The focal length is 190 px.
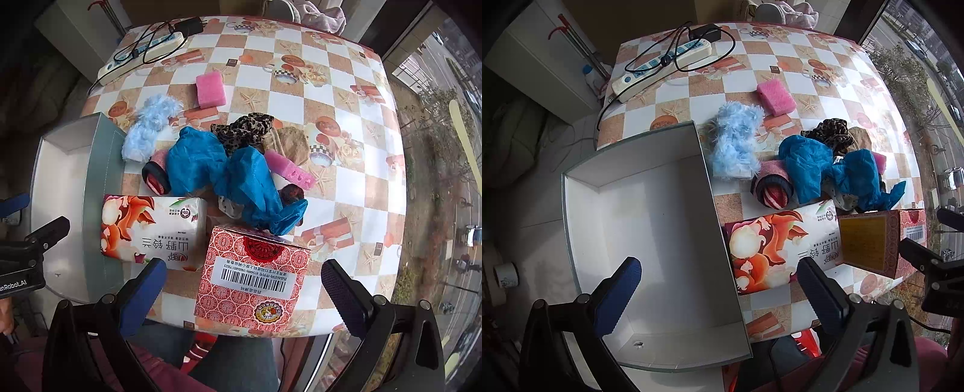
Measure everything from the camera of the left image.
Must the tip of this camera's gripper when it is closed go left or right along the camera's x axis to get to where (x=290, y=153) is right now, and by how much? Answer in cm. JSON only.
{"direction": "right", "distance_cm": 6.8}

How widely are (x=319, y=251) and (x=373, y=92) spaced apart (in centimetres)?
39.5

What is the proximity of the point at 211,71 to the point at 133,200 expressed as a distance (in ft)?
0.928

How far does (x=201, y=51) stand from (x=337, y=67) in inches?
12.32

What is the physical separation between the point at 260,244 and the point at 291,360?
1.099 metres

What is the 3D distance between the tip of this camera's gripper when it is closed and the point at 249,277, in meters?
0.016

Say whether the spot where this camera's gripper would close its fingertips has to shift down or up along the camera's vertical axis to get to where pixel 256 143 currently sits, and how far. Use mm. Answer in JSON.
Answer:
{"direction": "up", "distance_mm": 117}

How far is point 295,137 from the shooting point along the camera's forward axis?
0.249 meters

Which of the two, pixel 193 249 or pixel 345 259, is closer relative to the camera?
pixel 193 249

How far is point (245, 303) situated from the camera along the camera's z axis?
12.8 cm

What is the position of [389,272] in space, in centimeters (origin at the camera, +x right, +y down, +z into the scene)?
(30.3, 13.7, 27.8)

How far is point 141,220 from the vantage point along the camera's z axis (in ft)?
0.700

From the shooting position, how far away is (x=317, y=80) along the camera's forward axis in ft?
0.986

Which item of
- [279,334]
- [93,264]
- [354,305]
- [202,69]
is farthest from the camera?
[202,69]

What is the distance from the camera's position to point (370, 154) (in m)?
0.293

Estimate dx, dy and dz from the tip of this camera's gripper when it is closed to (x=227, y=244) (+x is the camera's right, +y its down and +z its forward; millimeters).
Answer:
(-12, -9, 2)

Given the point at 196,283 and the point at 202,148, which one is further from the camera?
the point at 196,283

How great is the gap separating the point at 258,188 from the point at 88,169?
0.764 ft

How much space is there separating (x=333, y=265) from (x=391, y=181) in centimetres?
32.7

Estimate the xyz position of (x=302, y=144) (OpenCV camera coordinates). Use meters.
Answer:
(0.086, -0.088, 0.248)

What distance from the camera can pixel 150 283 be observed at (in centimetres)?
8.6

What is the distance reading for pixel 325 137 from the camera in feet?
0.961

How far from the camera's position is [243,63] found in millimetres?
299

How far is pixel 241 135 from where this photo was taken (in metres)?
0.214

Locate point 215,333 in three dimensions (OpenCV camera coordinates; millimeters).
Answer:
(-47, 216, 262)

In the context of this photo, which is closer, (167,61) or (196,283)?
(196,283)

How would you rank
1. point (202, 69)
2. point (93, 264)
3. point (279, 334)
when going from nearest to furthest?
point (93, 264), point (279, 334), point (202, 69)
